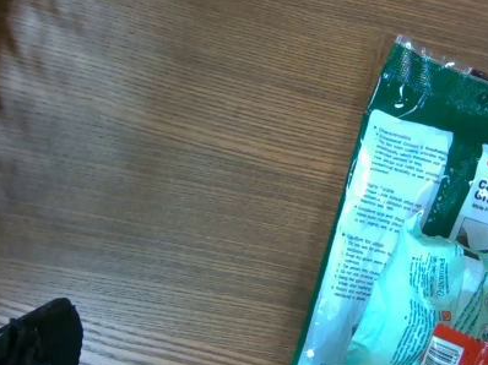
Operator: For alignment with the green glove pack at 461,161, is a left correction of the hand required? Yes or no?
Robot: No.
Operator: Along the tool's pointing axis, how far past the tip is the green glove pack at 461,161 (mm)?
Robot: Around 151 millimetres to go.
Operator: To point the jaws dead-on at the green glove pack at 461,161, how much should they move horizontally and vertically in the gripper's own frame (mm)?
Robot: Shift 105 millimetres right and 23 millimetres down.
